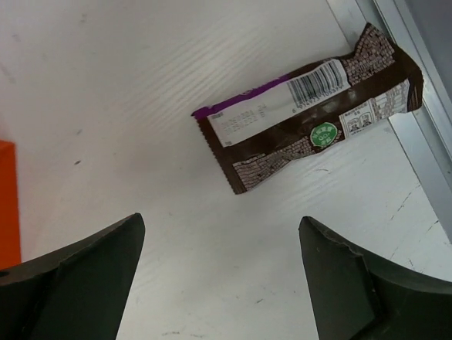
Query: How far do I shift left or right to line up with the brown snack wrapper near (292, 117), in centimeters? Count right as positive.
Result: +4.0
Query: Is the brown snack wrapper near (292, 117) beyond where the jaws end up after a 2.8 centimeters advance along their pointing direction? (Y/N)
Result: Y
